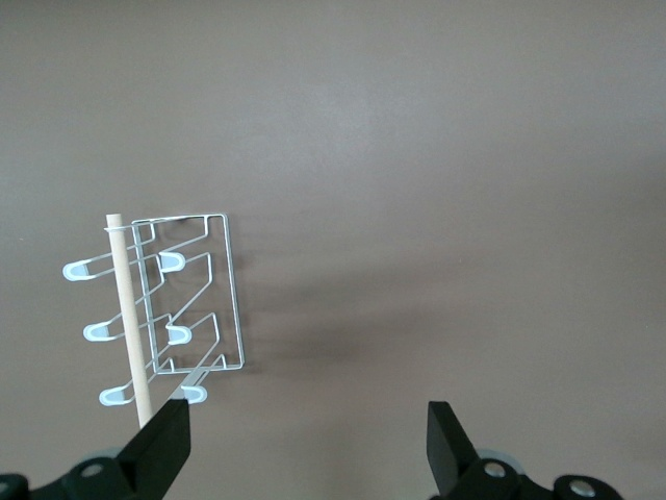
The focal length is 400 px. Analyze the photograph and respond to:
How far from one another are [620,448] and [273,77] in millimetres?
746

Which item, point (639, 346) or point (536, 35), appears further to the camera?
point (639, 346)

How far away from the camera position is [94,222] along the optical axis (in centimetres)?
56.8

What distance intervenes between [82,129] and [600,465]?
90.6 cm

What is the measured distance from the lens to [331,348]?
0.593m

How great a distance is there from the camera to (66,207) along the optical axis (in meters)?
0.566

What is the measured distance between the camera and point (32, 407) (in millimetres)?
617

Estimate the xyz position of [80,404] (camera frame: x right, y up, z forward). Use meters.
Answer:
(-0.394, -0.231, 0.615)

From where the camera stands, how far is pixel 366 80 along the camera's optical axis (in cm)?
53.0

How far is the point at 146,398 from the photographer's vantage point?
0.427 metres

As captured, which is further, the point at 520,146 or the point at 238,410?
the point at 238,410

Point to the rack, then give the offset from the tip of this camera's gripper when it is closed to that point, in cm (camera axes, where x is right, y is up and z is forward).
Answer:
[179, 335], offset (-15.7, -2.4, 26.4)

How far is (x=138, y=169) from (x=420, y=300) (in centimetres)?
43.6

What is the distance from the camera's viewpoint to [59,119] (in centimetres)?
54.5

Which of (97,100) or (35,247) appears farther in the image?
(35,247)

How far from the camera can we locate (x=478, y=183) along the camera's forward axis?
0.550m

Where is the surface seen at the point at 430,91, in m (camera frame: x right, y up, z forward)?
(0.124, 0.216, 0.531)

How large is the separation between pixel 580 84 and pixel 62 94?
27.19 inches
